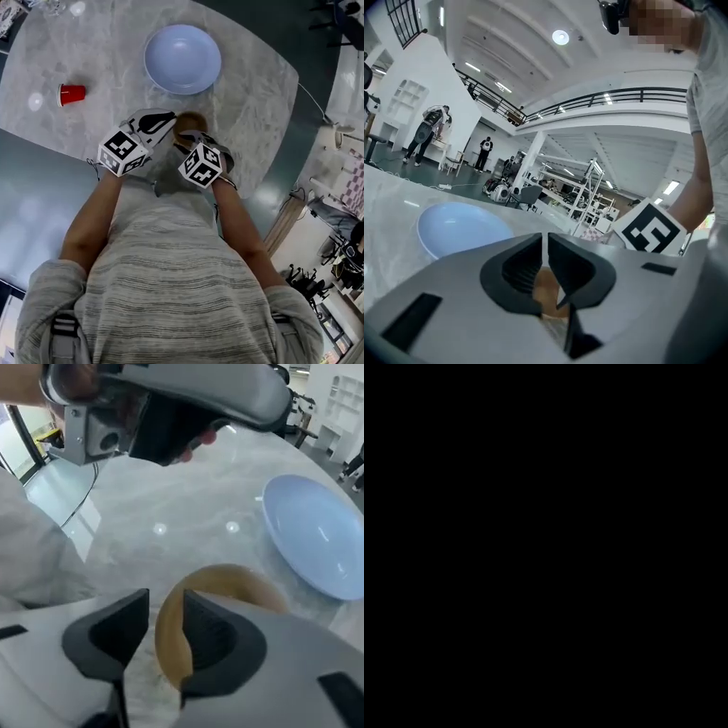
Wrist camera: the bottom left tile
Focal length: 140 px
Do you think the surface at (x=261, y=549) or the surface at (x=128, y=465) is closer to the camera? the surface at (x=261, y=549)
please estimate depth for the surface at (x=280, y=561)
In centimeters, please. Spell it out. nineteen centimetres
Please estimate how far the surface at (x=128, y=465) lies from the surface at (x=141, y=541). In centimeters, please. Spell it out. twenty-five centimetres
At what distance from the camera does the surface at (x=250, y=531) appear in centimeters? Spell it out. twenty-two centimetres
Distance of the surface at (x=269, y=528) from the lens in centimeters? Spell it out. nineteen centimetres
